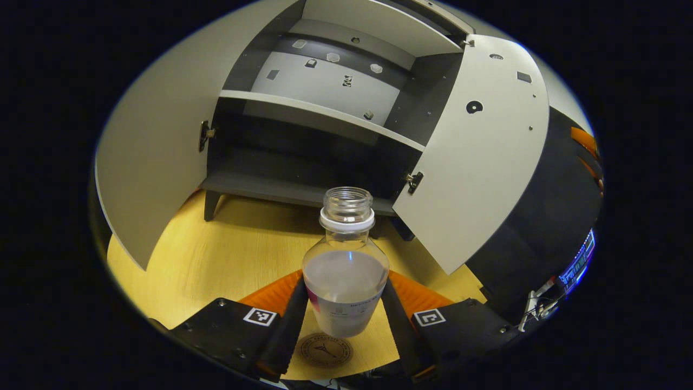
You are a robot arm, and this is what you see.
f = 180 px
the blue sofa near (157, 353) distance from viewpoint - not in the image
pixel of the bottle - (346, 271)
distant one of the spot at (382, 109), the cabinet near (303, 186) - the spot at (382, 109)
